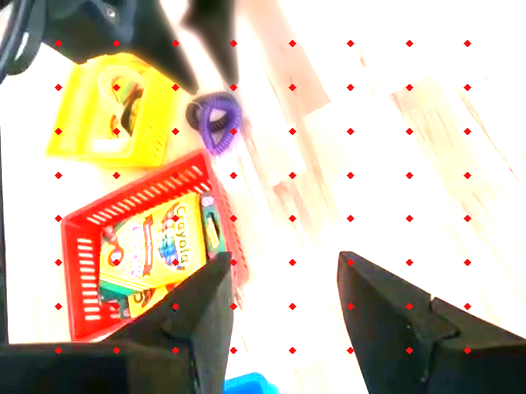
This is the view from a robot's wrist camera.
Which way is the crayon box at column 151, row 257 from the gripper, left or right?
left

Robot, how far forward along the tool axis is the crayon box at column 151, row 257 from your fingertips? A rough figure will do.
approximately 7 inches

